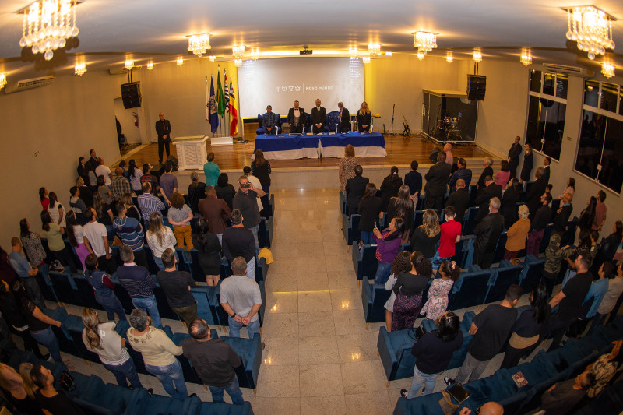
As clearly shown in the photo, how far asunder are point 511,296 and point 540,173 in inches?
186

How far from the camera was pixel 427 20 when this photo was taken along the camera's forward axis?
4039 mm

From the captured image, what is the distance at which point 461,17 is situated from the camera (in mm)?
3584

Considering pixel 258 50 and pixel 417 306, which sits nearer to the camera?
pixel 417 306

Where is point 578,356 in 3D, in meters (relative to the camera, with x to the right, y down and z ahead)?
(2.87, 1.61, 4.37)

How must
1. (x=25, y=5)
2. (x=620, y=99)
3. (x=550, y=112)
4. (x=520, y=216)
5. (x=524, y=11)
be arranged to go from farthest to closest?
(x=550, y=112), (x=620, y=99), (x=520, y=216), (x=524, y=11), (x=25, y=5)

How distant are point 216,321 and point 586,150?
28.3 feet

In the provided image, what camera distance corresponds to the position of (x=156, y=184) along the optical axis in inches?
318

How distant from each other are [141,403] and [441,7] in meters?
4.32

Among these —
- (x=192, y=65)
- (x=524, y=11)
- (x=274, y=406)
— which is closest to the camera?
(x=524, y=11)

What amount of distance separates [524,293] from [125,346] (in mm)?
5491

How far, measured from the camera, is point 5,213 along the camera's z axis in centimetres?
769

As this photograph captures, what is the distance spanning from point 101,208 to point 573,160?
9863 millimetres

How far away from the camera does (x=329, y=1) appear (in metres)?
3.08

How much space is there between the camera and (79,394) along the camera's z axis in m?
3.89

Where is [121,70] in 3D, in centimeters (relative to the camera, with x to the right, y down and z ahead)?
(-604, -435, 1290)

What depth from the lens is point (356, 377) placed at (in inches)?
188

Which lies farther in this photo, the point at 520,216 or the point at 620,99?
the point at 620,99

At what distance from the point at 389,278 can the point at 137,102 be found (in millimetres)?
10679

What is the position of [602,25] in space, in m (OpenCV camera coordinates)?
(1.89, -1.18, 2.64)

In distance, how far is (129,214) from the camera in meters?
6.44

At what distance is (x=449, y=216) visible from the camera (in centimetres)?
545

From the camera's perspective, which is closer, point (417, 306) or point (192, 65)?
point (417, 306)
